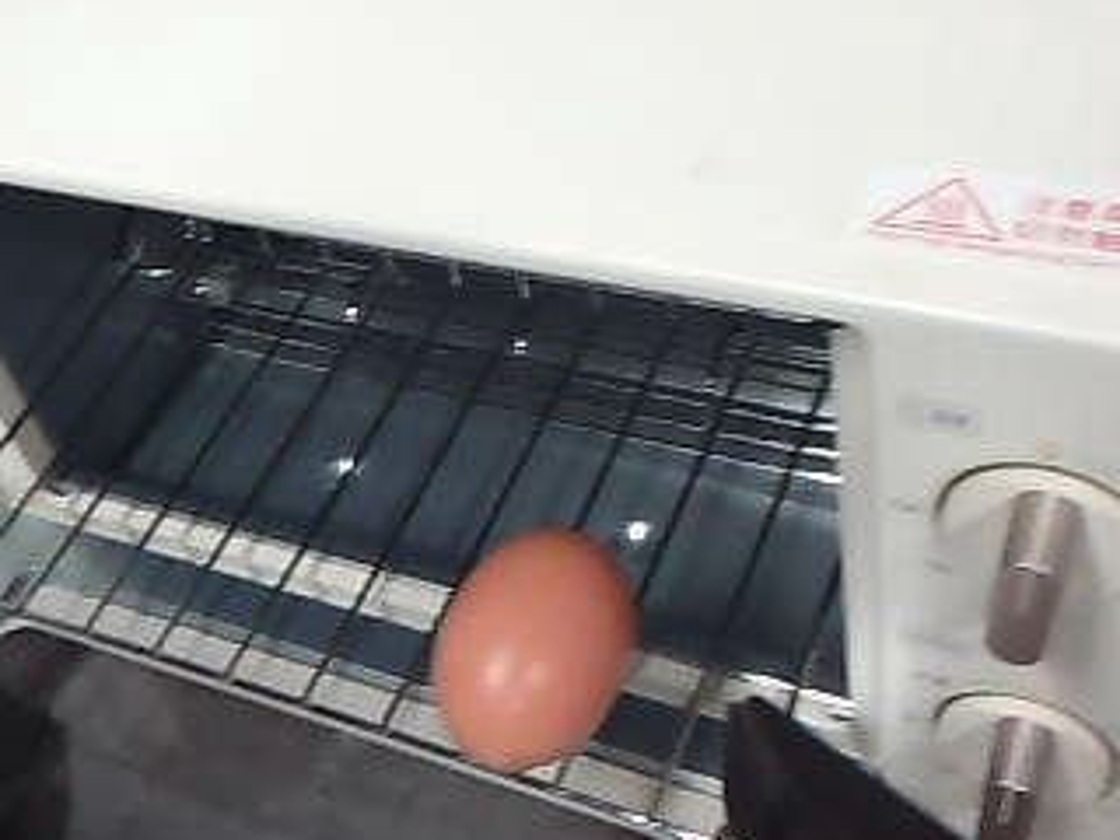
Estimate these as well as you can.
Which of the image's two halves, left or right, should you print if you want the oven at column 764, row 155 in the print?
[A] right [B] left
A
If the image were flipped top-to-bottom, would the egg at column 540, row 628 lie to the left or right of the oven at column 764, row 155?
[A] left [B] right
A
